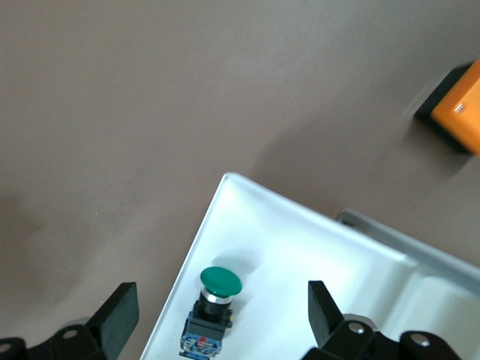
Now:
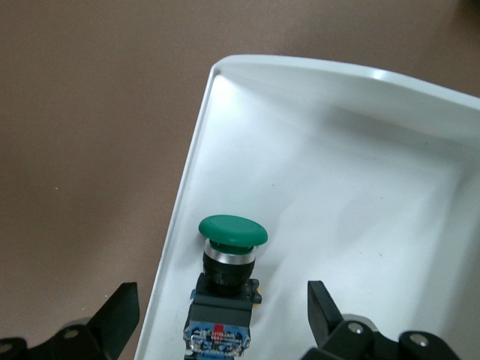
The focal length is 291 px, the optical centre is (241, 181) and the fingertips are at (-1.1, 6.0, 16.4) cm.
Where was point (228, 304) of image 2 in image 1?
[210, 326]
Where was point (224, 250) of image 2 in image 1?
[213, 293]
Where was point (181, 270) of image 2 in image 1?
[183, 296]
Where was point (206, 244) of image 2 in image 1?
[203, 286]
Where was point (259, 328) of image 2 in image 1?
[228, 341]
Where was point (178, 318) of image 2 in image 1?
[177, 326]
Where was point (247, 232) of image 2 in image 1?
[229, 284]
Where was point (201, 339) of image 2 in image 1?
[191, 344]
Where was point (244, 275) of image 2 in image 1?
[223, 309]
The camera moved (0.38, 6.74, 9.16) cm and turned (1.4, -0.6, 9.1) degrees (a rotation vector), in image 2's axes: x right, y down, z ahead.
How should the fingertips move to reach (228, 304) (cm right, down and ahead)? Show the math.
In image 1: (210, 326)
Lens distortion: small
With the camera's turn undone = (210, 326) rotated by (-1.4, 0.6, -9.1) degrees = (237, 338)
Disparity in y = 338 - 304 = 34 px
Pixels from centre = 338 - 181 = 157 px
Depth = (focal length × move down - pixels from centre × move ahead) / disparity = (291 × 6.74 - 157 × 9.16) / 34 = (1961.34 - 1438.12) / 34 = 523.22 / 34 = 15.4 cm
Right of the camera = (x - centre x) × depth / focal length = (228 - 241) × 15.4 / 291 = -0.7 cm
Down from the camera = (y - centre y) × depth / focal length = (304 - 181) × 15.4 / 291 = 6.5 cm
Offset = (right, down, depth) - fingertips = (-0.7, 6.5, 15.4) - (-1.1, 6.0, 16.4) = (0.4, 0.5, -1.0) cm
Between the fingers? yes
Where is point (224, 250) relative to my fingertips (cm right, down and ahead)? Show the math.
In image 1: (213, 293)
Lens distortion: small
With the camera's turn undone = (213, 293) rotated by (-1.4, 0.6, -9.1) degrees = (235, 304)
Disparity in y = 304 - 250 = 54 px
Pixels from centre = 304 - 181 = 123 px
Depth = (focal length × move down - pixels from centre × move ahead) / disparity = (291 × 6.74 - 123 × 9.16) / 54 = (1961.34 - 1126.68) / 54 = 834.66 / 54 = 15.5 cm
Right of the camera = (x - centre x) × depth / focal length = (224 - 241) × 15.5 / 291 = -0.9 cm
Down from the camera = (y - centre y) × depth / focal length = (250 - 181) × 15.5 / 291 = 3.7 cm
Offset = (right, down, depth) - fingertips = (-0.9, 3.7, 15.5) - (-1.1, 6.0, 16.4) = (0.2, -2.3, -0.9) cm
Between the fingers? no
